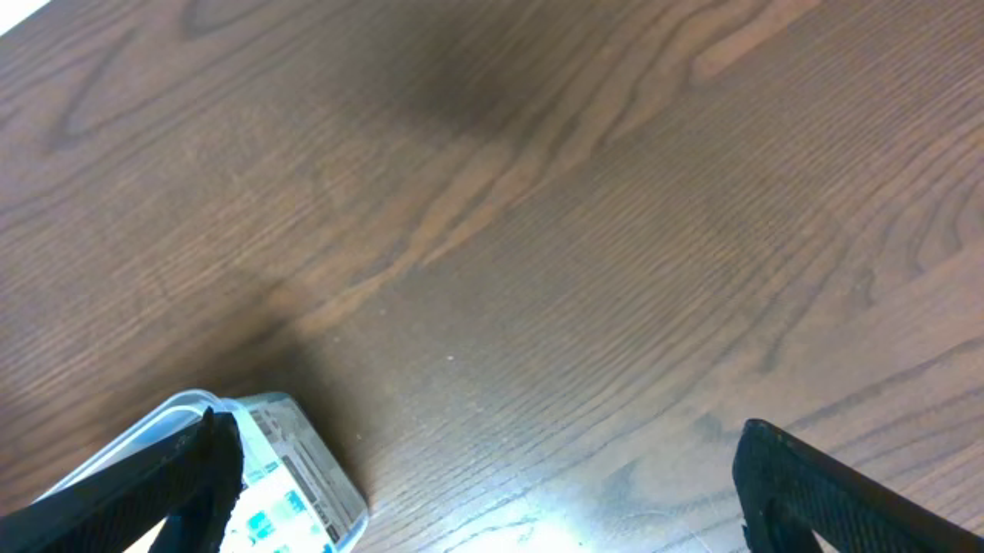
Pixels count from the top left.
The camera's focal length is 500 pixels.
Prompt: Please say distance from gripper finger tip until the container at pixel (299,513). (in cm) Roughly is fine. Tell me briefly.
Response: 23 cm, roughly.

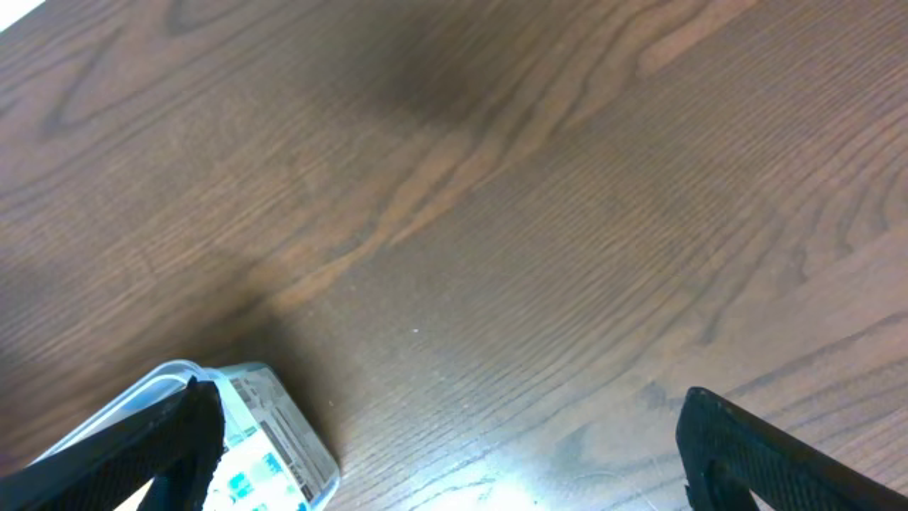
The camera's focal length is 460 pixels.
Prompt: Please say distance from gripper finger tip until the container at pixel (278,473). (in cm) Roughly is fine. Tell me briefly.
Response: 23 cm, roughly.

